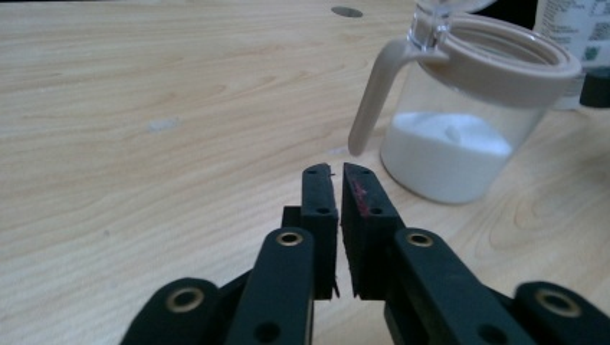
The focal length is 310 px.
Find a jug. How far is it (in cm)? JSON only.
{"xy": [489, 72], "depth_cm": 14.3}
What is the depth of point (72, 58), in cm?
27.2
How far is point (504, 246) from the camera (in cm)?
18.4
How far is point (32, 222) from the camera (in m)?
0.156
